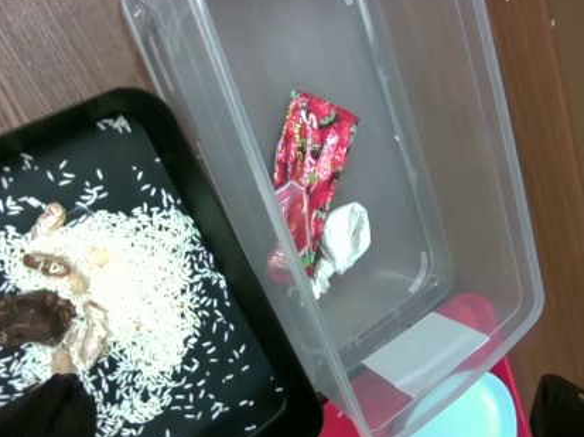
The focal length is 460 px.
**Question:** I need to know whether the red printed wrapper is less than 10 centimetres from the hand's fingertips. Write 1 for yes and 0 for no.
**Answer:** 0

